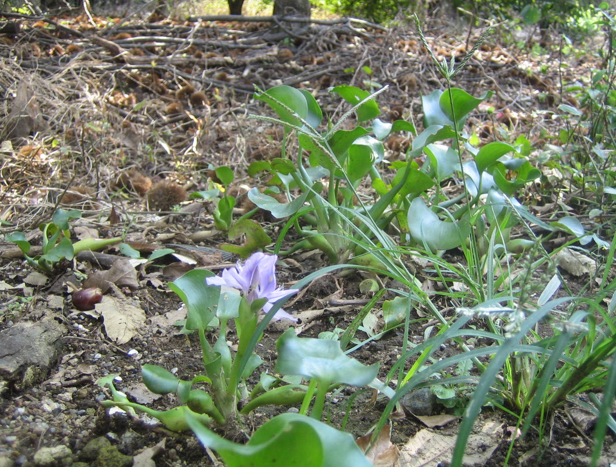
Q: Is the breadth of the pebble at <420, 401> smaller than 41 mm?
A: yes
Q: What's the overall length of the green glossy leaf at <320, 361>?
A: around 66 mm
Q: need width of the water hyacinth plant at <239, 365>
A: around 183 mm
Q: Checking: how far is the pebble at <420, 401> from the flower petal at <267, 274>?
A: around 166 mm
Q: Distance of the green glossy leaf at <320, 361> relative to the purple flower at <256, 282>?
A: around 73 mm
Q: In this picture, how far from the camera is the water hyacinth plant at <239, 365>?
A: around 494 mm
